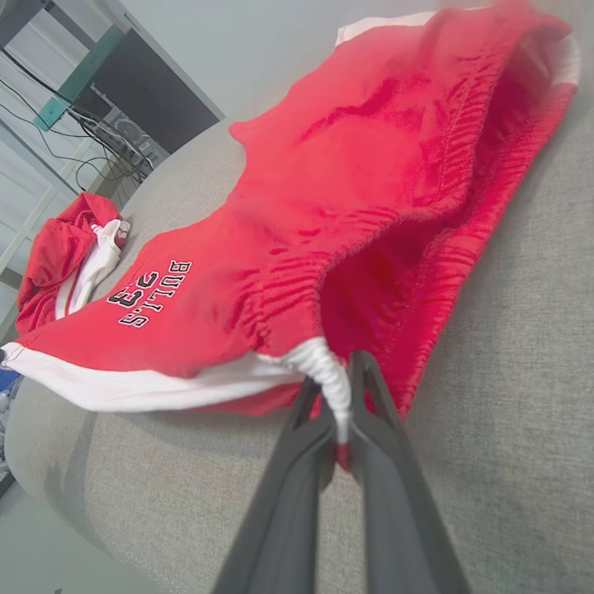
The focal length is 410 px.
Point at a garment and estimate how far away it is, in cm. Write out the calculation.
Pixel: (79, 242)
Opposite edges: (33, 242), (92, 289)
Span in pixels = √((92 − 33)² + (289 − 242)²) = 75 px
True span ≈ 7.2 cm
Distance = focal length × true span ÷ span in pixels = 410 × 7.2 ÷ 75 = 39.4 cm
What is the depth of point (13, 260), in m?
1.980
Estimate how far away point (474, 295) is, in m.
0.152
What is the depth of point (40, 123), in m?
1.152
